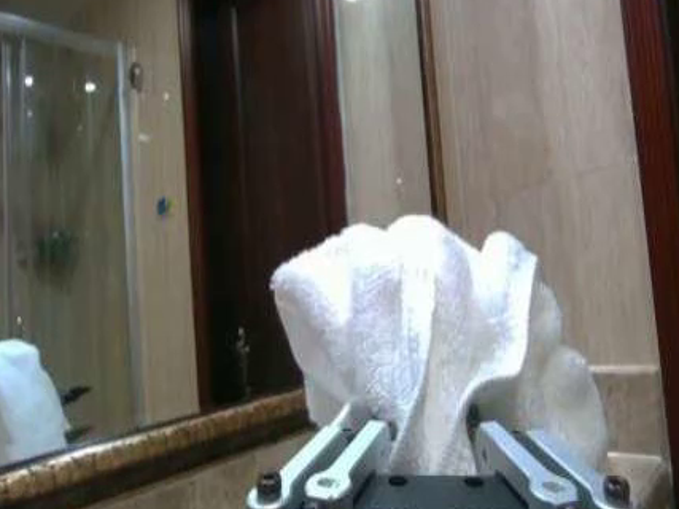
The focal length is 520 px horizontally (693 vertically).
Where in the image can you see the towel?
(423, 318)

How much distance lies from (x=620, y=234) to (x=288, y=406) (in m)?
0.647

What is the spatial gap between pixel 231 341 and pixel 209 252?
0.818 feet

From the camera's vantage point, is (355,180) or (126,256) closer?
(355,180)

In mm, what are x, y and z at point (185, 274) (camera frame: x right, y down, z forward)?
(-555, 54, 1960)

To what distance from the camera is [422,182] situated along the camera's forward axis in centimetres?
123.9

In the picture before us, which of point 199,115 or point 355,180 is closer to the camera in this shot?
point 355,180

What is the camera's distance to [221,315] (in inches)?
74.19

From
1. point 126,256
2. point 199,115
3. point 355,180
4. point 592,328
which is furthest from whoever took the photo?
point 126,256

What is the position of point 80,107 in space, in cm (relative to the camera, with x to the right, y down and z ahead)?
(-111.3, -47.9, 237.0)

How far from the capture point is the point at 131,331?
7.305ft

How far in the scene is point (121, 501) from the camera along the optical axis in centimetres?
59.6

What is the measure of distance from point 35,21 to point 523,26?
1882 mm

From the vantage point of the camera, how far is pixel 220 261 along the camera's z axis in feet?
6.284

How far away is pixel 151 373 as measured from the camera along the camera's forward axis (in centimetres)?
211.7

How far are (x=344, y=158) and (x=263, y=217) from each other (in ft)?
1.588

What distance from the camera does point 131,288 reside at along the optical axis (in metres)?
2.208

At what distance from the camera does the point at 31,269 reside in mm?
892
